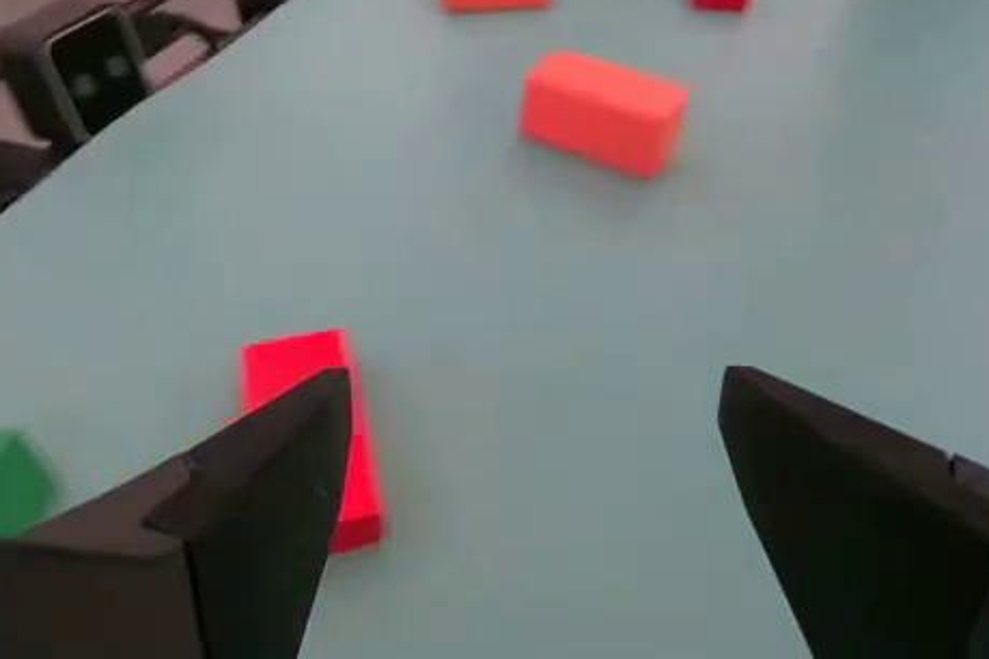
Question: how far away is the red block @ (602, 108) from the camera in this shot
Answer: ~26.6 cm

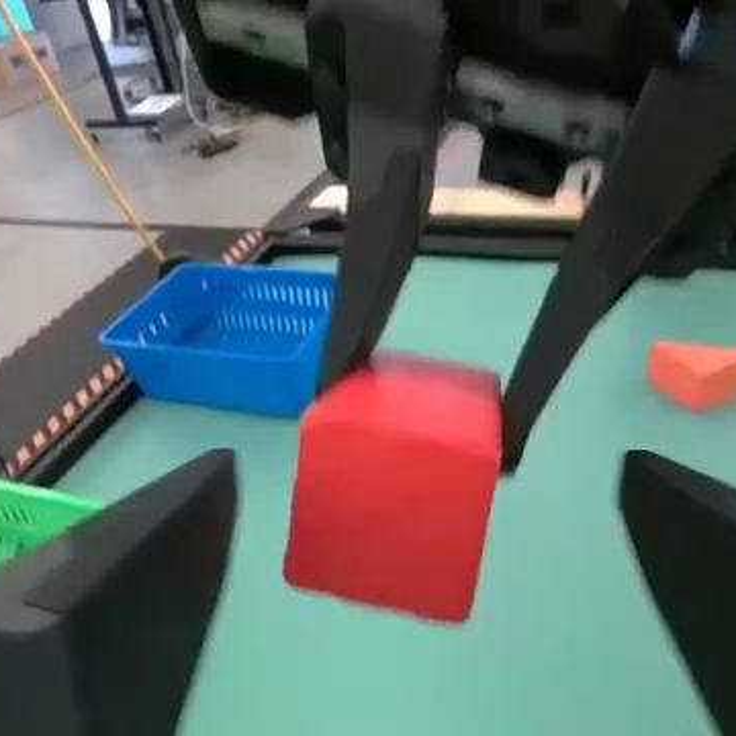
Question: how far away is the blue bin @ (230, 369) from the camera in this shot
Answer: ~43.1 cm

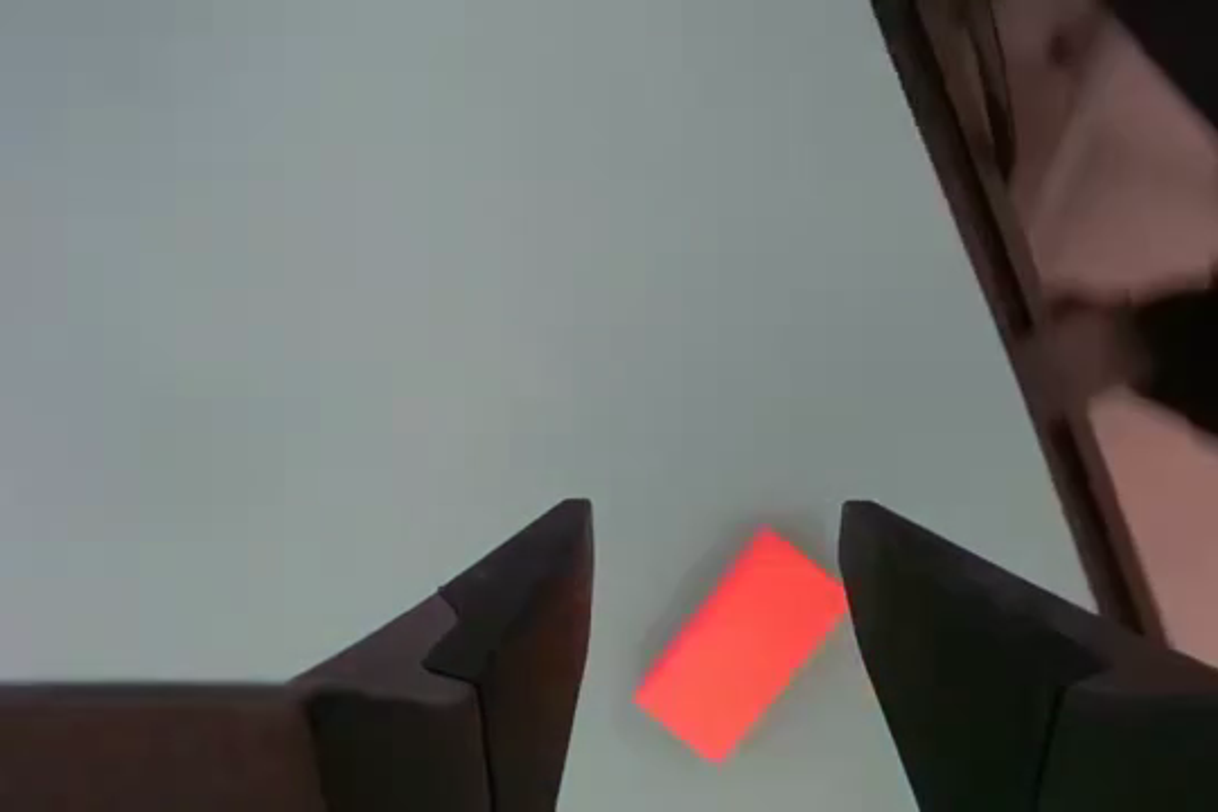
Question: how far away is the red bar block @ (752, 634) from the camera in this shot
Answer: ~23.0 cm

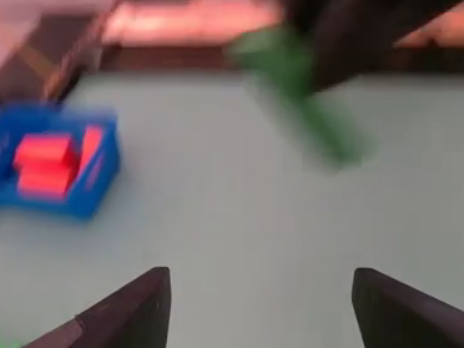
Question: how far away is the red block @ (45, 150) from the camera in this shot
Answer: ~43.4 cm

